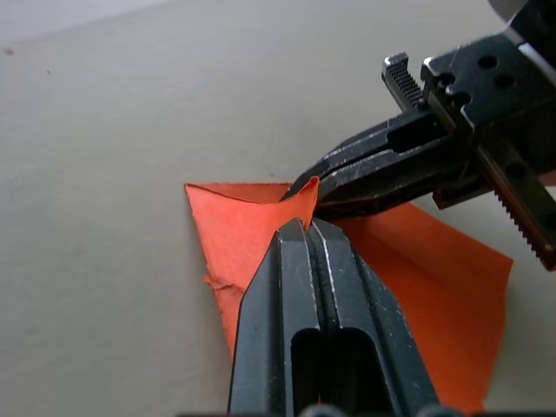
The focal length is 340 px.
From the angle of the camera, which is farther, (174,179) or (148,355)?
(174,179)

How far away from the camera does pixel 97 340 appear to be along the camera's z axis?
110 millimetres

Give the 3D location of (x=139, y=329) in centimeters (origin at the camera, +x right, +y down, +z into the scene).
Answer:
(-4.7, 4.1, 11.4)

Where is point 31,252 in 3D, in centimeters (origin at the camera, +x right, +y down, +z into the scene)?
(-8.9, 1.6, 12.2)

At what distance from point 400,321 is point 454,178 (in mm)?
85

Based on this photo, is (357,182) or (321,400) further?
(357,182)

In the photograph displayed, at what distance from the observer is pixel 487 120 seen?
106 millimetres

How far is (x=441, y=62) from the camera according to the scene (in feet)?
0.383

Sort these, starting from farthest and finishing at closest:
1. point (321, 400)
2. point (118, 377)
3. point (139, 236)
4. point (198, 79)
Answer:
1. point (198, 79)
2. point (139, 236)
3. point (118, 377)
4. point (321, 400)

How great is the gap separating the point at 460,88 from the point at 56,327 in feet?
0.503

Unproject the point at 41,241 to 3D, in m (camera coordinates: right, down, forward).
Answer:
(-0.088, 0.012, 0.125)

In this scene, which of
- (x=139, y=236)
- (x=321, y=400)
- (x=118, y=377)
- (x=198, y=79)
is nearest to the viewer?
(x=321, y=400)

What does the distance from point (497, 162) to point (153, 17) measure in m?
0.201

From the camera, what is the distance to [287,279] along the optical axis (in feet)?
0.213

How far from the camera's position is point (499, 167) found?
108mm

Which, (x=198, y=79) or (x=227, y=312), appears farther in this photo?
(x=198, y=79)

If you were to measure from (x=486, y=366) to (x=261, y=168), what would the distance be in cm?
12.8

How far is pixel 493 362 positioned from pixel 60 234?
0.576 ft

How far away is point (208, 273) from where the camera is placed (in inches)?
5.07

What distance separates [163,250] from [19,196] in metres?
0.061

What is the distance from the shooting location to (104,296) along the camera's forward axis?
0.390 feet

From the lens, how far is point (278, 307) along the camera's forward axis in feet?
0.203

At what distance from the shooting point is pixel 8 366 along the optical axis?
0.330 feet
